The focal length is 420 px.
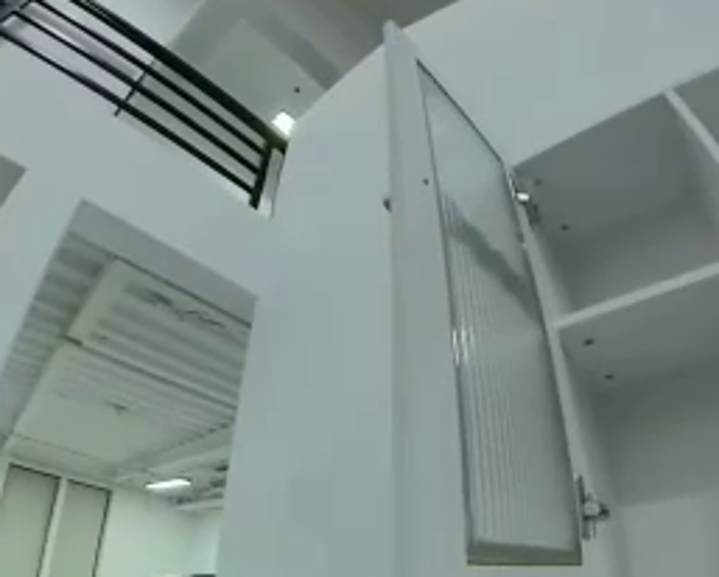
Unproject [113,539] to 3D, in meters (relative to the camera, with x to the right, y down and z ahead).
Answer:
(-3.621, 3.515, 4.837)

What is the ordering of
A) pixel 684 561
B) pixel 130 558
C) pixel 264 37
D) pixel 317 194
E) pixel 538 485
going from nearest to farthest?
pixel 538 485 → pixel 684 561 → pixel 317 194 → pixel 264 37 → pixel 130 558

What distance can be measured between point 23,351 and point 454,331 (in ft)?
9.88

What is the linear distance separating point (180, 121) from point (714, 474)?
97.34 inches

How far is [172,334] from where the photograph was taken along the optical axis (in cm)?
226.3

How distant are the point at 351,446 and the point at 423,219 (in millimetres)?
762

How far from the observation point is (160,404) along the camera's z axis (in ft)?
9.94

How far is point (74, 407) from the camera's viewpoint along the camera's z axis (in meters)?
3.15

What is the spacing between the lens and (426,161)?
378 millimetres

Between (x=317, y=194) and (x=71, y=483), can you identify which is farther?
(x=71, y=483)

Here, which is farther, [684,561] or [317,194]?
[317,194]

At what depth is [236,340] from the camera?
2311 mm

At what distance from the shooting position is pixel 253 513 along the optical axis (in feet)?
3.50

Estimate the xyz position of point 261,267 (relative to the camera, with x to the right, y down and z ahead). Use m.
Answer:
(-0.409, -0.094, 1.764)

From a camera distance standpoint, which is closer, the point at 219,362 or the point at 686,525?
the point at 686,525

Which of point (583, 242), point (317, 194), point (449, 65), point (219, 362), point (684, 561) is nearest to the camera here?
point (684, 561)

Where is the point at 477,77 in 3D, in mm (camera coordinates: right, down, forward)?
(392, -719, 1386)

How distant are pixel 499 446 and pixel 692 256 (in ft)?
1.96

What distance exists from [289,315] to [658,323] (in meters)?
1.16

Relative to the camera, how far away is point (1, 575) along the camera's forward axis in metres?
3.59

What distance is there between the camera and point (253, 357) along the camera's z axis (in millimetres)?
1501

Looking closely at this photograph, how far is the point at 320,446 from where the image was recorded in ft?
3.35

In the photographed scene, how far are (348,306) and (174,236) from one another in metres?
0.74
